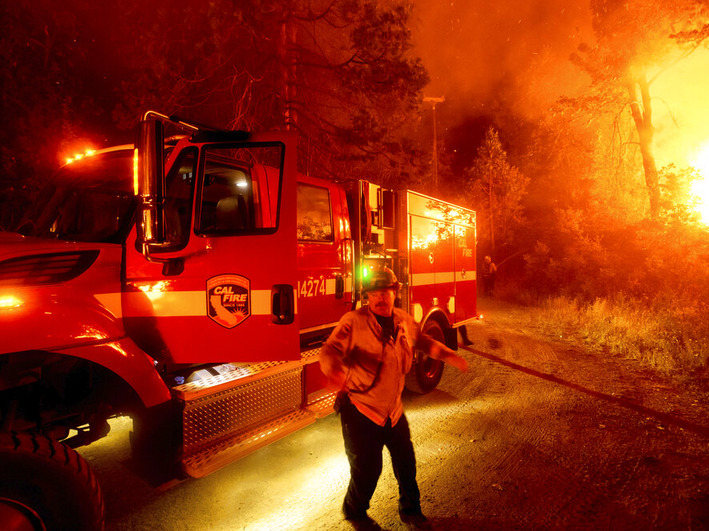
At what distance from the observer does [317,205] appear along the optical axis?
178 inches

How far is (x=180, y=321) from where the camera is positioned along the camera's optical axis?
3.07 meters

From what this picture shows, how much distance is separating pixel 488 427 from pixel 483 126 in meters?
30.0

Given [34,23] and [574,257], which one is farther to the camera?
[574,257]

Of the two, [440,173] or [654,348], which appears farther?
[440,173]

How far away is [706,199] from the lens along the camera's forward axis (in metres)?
13.1

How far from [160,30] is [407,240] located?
29.9 ft

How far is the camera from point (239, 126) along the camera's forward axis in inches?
427

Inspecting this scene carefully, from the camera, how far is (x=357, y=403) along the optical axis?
2.93 m

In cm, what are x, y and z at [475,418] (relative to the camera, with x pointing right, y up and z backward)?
(140, -177, -518)

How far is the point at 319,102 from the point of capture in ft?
40.2

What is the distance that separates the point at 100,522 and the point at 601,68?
1784cm

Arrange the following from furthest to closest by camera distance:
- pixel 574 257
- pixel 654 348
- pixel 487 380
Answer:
1. pixel 574 257
2. pixel 654 348
3. pixel 487 380

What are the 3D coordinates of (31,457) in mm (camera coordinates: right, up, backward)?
(-1573, -938, -2239)

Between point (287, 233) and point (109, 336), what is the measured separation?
125 centimetres

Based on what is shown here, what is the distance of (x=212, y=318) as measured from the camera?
3049 mm

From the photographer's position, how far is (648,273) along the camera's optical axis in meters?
13.2

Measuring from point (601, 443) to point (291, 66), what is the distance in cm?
1027

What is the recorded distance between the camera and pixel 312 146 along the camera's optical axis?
12.5 m

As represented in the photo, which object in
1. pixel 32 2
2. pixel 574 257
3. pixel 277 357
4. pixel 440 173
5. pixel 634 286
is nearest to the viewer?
pixel 277 357

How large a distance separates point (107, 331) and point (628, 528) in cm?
371

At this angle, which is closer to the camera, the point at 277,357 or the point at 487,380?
the point at 277,357

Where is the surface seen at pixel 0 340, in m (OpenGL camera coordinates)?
(-1.79, -0.38, -2.32)
